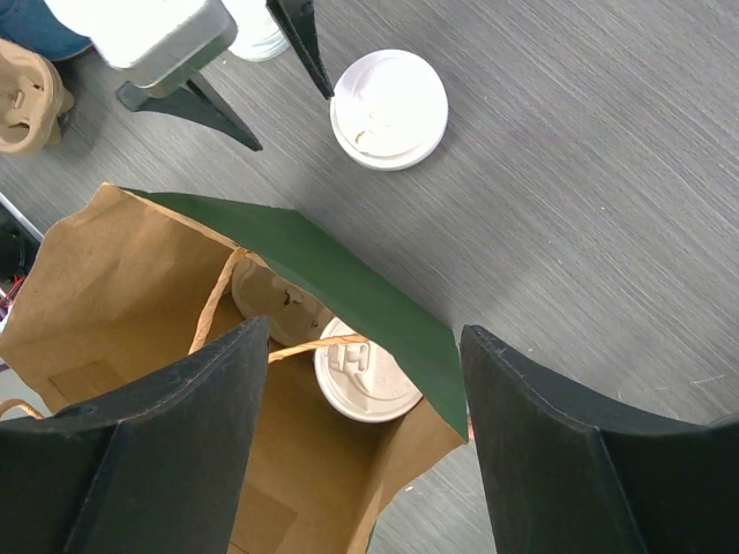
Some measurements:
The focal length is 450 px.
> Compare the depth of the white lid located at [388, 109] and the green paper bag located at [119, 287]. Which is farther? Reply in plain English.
Of the white lid located at [388, 109] and the green paper bag located at [119, 287], the camera is farther from the white lid.
